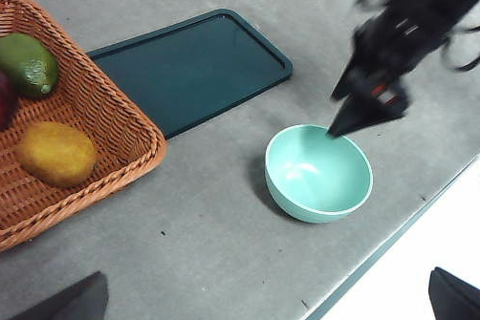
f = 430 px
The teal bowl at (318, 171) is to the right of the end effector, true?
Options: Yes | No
Yes

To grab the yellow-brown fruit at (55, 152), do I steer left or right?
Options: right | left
left

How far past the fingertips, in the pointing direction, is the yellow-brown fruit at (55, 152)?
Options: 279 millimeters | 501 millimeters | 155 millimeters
279 millimeters

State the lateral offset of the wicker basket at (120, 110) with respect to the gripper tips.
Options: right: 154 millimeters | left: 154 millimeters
left: 154 millimeters

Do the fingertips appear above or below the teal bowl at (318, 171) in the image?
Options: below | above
below

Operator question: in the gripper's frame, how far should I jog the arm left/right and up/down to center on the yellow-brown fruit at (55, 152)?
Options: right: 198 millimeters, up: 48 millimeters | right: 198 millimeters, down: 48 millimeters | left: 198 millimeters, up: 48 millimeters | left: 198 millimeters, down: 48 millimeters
left: 198 millimeters, down: 48 millimeters

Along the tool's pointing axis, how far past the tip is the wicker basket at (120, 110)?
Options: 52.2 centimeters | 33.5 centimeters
33.5 centimeters

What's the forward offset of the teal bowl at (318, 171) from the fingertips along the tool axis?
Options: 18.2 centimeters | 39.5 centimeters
39.5 centimeters

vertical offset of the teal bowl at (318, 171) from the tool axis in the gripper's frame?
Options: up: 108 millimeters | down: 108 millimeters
down: 108 millimeters

